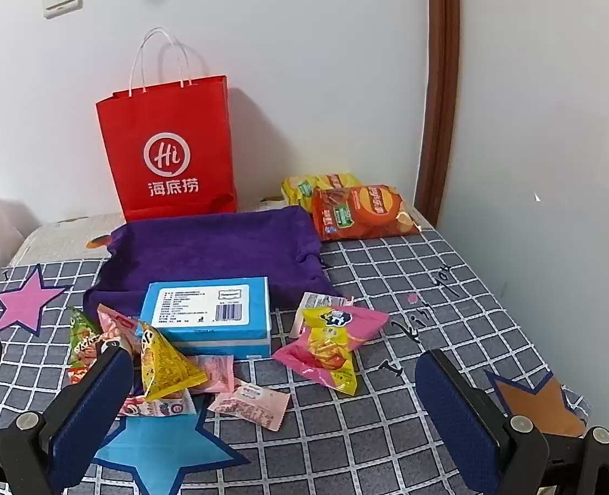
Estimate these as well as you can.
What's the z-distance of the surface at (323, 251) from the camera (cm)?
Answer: 56.4cm.
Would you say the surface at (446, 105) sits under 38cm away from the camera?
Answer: No.
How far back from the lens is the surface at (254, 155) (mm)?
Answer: 702mm.
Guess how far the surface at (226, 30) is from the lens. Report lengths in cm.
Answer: 54.1cm.
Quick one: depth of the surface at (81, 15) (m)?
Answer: 0.431m.
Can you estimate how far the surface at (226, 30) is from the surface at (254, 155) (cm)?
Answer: 27.8cm.
